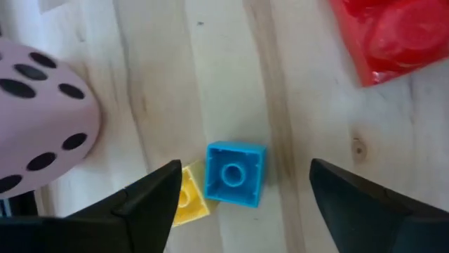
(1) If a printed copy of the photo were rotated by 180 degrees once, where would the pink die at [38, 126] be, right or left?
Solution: right
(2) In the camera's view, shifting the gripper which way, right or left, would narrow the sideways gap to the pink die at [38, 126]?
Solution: left
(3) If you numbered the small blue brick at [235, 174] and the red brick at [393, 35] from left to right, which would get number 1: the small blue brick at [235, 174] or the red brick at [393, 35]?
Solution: the small blue brick
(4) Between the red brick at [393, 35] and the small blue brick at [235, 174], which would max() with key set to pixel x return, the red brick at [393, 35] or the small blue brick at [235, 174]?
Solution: the red brick
